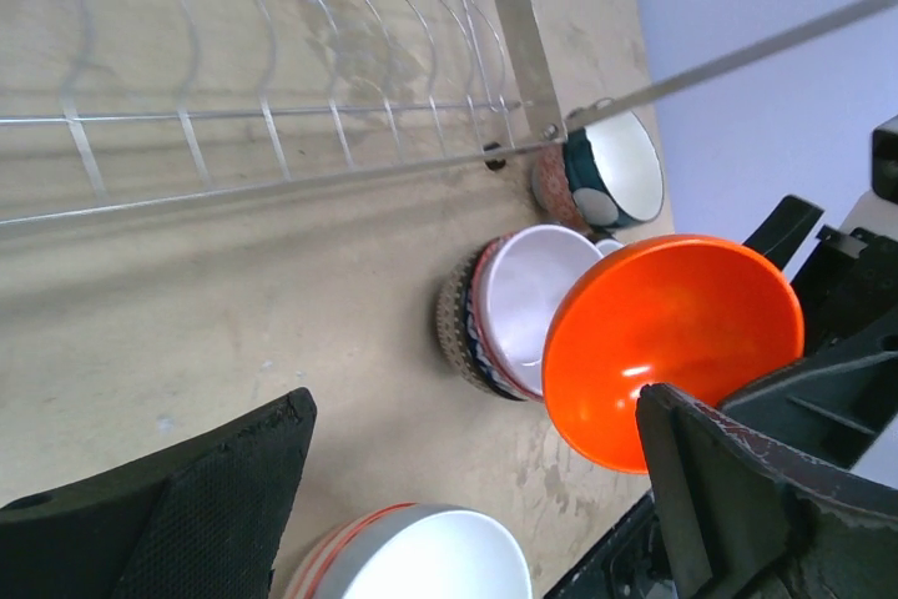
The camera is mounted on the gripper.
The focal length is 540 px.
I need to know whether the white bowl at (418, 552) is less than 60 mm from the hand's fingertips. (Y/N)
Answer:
N.
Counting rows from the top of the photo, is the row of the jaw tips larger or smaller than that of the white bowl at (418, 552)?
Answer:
Smaller.
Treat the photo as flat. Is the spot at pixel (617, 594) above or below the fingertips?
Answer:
Below.
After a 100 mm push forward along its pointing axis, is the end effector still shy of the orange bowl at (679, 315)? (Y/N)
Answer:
N.
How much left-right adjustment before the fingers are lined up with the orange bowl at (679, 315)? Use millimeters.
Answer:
Right 80 mm.
